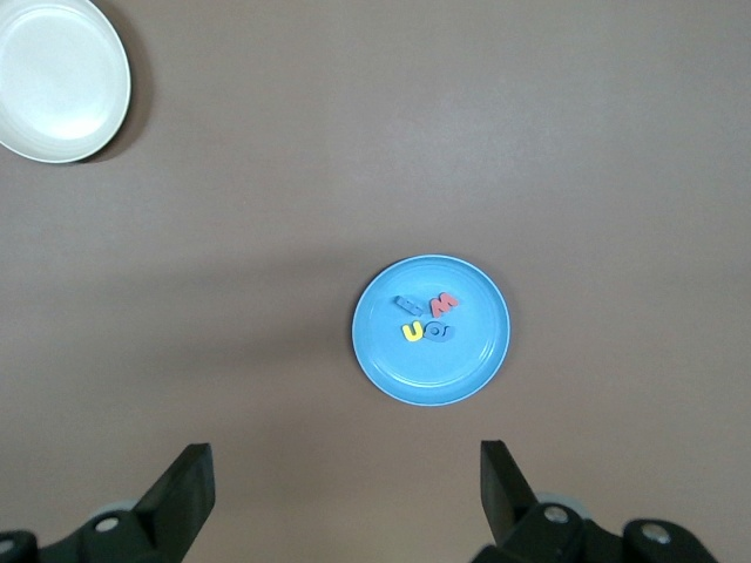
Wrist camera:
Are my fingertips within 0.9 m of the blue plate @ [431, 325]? Yes.
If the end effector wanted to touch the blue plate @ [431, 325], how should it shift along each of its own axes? Right 0.083 m, down 0.043 m and forward 0.419 m.
